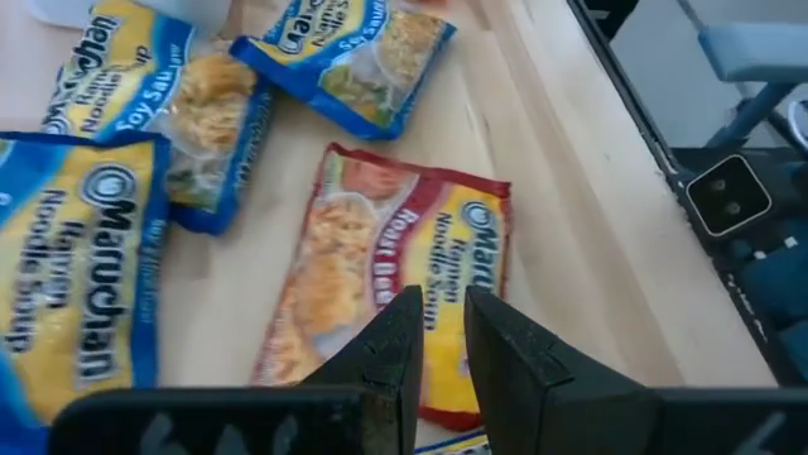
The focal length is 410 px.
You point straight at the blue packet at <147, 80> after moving 15.5 cm left and 5.7 cm up.
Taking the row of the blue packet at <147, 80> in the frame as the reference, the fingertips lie below it.
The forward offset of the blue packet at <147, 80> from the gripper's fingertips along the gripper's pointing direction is 14.2 cm.
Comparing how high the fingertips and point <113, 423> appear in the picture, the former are higher.
